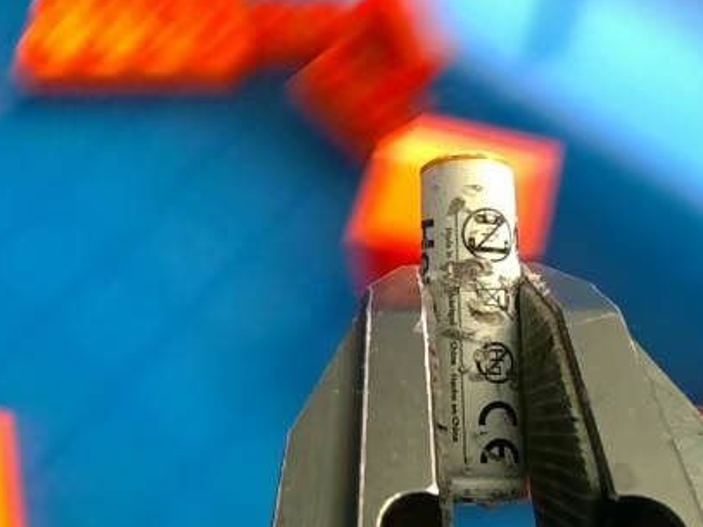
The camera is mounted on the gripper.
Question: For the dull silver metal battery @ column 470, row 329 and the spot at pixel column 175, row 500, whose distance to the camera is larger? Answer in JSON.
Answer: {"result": "spot at pixel column 175, row 500"}

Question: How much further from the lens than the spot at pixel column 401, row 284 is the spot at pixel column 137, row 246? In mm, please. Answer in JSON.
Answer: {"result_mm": 74}

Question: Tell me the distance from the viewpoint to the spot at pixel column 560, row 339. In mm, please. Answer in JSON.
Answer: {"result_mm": 76}

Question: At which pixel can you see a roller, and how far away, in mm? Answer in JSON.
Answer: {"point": null, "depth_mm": null}

